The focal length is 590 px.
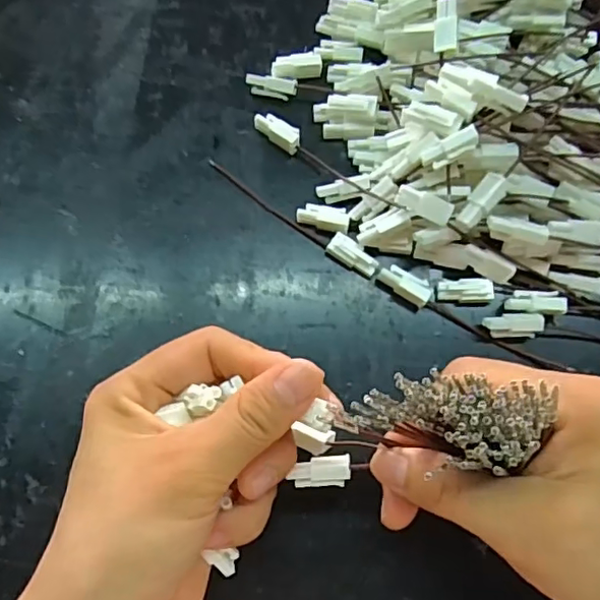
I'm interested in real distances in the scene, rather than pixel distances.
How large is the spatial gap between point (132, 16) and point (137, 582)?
0.915ft

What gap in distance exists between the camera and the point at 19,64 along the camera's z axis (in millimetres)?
301

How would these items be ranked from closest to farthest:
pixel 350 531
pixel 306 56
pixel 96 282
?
1. pixel 350 531
2. pixel 96 282
3. pixel 306 56

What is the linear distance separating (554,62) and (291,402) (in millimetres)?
207

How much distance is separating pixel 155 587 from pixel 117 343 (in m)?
0.118

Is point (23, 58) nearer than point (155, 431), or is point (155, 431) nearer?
point (155, 431)

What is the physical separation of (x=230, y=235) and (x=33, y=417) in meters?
0.122

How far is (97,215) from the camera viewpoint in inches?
11.03

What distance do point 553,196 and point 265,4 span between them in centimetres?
18.3

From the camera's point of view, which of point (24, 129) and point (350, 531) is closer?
point (350, 531)

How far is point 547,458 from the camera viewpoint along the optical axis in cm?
19.4

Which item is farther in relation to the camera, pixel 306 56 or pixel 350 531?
pixel 306 56

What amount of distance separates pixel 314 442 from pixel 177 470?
7.3 centimetres

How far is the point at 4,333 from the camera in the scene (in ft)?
0.868

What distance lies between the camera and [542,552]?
183 mm

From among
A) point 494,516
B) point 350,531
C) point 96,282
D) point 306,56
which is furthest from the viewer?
point 306,56

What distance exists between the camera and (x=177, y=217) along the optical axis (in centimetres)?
28.3

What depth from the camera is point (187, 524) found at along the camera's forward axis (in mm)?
179

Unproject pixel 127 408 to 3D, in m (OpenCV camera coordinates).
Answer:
(-0.059, 0.037, 0.198)

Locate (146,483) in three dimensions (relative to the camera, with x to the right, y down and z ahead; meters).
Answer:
(-0.047, 0.057, 0.179)

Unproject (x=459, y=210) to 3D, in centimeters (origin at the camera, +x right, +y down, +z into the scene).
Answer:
(7.0, -4.0, 26.3)

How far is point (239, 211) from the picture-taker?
28.5 centimetres

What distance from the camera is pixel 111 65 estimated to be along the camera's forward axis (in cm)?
30.5
